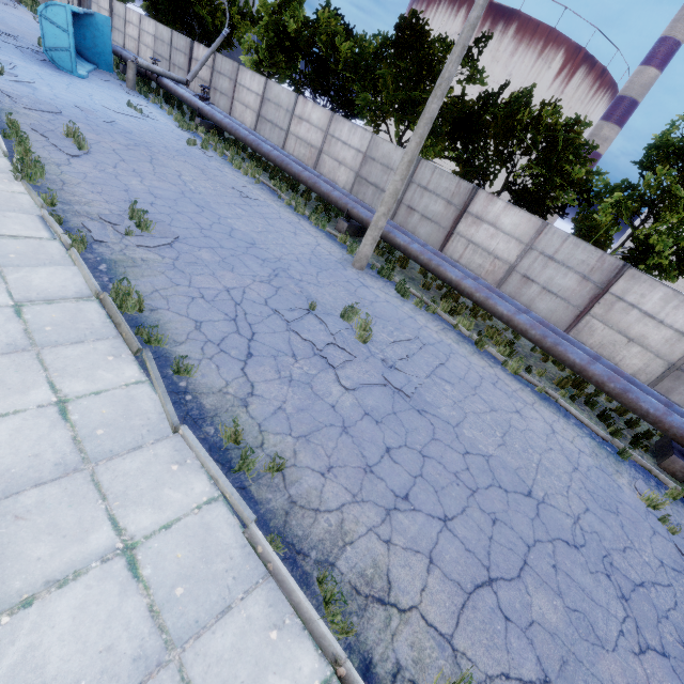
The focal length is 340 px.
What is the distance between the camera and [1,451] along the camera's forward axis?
344 centimetres

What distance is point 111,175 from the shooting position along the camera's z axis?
9.77 metres

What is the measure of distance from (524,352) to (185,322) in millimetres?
10797

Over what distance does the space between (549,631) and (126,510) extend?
5.19 metres

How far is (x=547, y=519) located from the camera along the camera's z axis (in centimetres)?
579

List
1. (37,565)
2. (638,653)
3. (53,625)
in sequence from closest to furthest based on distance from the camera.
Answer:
(53,625) → (37,565) → (638,653)

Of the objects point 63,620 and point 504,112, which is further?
point 504,112

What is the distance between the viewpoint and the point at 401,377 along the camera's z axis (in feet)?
24.1

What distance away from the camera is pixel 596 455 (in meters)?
8.17

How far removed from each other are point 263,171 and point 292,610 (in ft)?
61.3

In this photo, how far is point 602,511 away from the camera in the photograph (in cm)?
656

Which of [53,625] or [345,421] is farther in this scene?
[345,421]

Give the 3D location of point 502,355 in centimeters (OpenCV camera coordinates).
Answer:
(500, 42, 1062)

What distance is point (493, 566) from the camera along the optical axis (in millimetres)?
4648

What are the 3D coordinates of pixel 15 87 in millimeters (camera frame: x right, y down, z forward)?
(-11993, -9363, 12562)

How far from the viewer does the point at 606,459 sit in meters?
8.23

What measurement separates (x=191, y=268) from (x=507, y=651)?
8.17m

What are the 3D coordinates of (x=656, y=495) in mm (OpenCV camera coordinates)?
(6640, 3235, 7215)

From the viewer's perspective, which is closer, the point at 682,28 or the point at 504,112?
the point at 504,112

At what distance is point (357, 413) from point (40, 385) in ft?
14.4

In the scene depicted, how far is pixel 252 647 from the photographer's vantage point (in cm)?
304

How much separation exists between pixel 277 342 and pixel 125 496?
3.64 metres

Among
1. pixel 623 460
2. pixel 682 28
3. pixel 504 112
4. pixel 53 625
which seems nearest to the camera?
pixel 53 625
